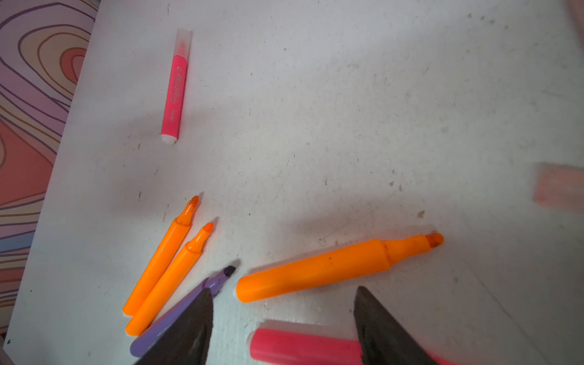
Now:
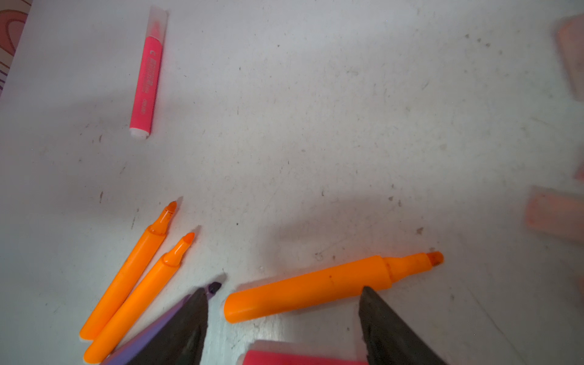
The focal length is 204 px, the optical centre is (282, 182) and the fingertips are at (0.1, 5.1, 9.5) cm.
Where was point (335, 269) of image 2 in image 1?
[335, 252]
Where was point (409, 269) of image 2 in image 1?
[406, 251]
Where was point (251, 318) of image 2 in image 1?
[261, 299]
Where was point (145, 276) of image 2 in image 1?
[173, 261]
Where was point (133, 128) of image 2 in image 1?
[164, 134]
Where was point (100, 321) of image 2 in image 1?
[138, 300]
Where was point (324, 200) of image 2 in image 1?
[327, 189]
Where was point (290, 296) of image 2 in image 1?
[295, 278]
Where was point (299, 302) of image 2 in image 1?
[303, 284]
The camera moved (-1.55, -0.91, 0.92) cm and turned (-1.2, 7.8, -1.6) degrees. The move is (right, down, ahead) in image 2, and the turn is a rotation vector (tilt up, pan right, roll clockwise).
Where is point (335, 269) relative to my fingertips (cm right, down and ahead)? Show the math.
Same point in image 1: (335, 252)
Lens distortion: small
With the camera's turn undone = (335, 252) rotated by (1.2, -7.8, 1.6) degrees = (304, 247)
Parallax in x = 304 - 335 = -31 px
Pixels from centre = 304 - 282 = 22 px
Depth = (focal length * move right - pixels from centre * move ahead) / parallax = (204 * (-1.55) - 22 * 0.92) / (-31) = (-316.2 - 20.24) / (-31) = -336.44 / (-31) = 10.9 cm
Right of the camera ~ 2.8 cm
Down from the camera ~ 4.3 cm
From the fingertips = (right, down, depth) - fingertips = (2.8, 4.3, 10.9) - (0.1, 5.1, 9.5) = (2.7, -0.8, 1.4) cm
Between the fingers? no
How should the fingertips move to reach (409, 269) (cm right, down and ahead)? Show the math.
Same point in image 1: (406, 251)
Lens distortion: small
With the camera's turn undone = (406, 251) rotated by (1.2, -7.8, 1.6) degrees = (368, 245)
Parallax in x = 368 - 409 = -41 px
Pixels from centre = 368 - 282 = 86 px
Depth = (focal length * move right - pixels from centre * move ahead) / parallax = (204 * (-1.55) - 86 * 0.92) / (-41) = (-316.2 - 79.12) / (-41) = -395.32 / (-41) = 9.6 cm
Right of the camera ~ 6.0 cm
Down from the camera ~ 3.8 cm
From the fingertips = (right, down, depth) - fingertips = (6.0, 3.8, 9.6) - (0.1, 5.1, 9.5) = (5.9, -1.3, 0.1) cm
Between the fingers? no
